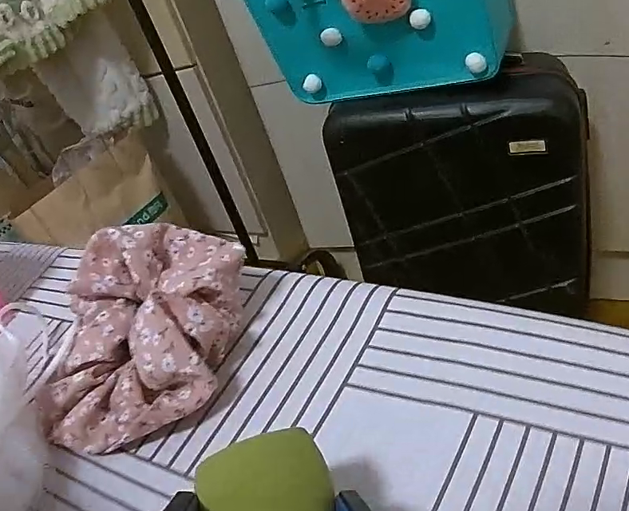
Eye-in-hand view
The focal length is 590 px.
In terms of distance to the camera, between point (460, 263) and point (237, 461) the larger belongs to point (460, 263).
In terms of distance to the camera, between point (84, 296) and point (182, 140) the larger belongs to point (182, 140).
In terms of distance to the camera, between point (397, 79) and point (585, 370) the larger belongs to point (397, 79).
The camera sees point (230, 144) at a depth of 130.8 centimeters.
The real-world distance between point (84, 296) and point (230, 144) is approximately 107.8 centimeters.
